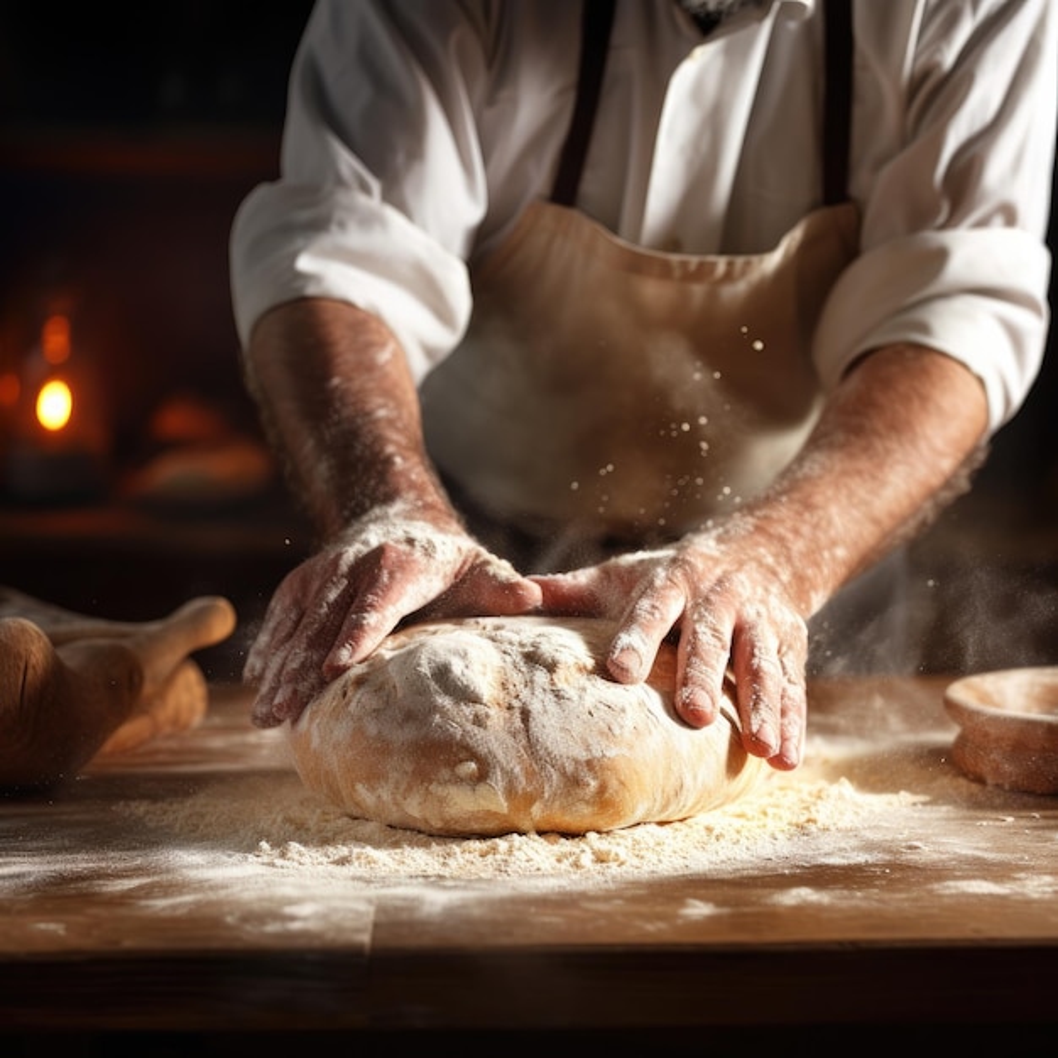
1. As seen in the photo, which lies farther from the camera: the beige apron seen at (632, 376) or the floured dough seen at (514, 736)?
The beige apron
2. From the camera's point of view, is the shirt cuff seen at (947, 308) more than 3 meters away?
No
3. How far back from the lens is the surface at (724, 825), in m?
1.14 meters
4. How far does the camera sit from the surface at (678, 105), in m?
1.47 meters
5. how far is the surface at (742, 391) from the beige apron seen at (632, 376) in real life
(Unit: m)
0.08 meters
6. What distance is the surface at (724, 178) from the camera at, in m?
1.49 meters
